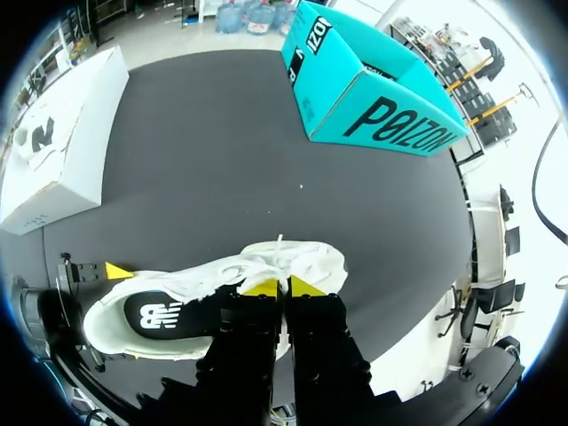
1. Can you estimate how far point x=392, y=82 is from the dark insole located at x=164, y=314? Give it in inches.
roughly 14.6 inches
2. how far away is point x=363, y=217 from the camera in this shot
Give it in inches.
Around 11.4 inches.
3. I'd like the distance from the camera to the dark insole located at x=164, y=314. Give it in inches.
Approximately 5.8 inches.
